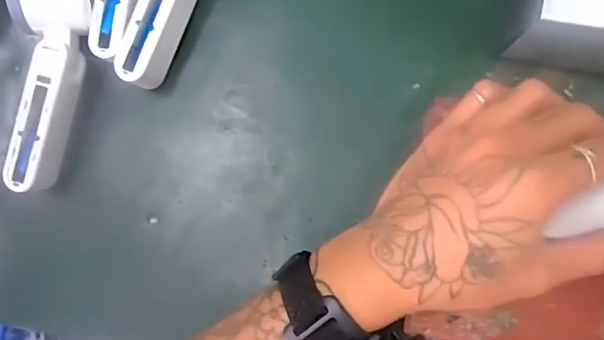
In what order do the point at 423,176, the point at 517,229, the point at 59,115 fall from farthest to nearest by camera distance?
1. the point at 59,115
2. the point at 423,176
3. the point at 517,229

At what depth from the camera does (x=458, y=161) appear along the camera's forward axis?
0.278m

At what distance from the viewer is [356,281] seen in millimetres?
283

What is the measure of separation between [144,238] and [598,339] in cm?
28.7

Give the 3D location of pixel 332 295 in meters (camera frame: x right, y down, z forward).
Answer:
(0.015, 0.065, 0.282)

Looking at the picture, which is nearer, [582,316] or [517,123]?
[517,123]

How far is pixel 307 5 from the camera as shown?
0.383 m

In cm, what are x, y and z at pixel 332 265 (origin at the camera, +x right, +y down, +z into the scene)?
(1.6, 5.1, 29.2)

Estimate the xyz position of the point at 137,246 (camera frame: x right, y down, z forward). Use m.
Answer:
(-0.118, 0.054, 0.375)

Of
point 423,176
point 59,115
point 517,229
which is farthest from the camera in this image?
point 59,115

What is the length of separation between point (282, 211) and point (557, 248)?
0.553 ft

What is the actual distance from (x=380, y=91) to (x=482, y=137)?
10.9 cm

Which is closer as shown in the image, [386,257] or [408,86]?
[386,257]

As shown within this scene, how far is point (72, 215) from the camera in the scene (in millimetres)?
375

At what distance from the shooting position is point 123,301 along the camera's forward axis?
0.371 meters

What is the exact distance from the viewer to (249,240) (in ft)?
1.208

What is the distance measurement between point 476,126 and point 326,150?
114 millimetres

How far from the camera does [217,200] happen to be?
1.222 ft

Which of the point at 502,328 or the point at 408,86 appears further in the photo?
the point at 408,86

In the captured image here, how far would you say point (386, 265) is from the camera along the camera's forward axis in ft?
0.916

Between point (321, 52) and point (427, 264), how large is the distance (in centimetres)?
17.5

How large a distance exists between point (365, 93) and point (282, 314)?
6.52 inches

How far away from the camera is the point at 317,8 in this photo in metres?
0.383
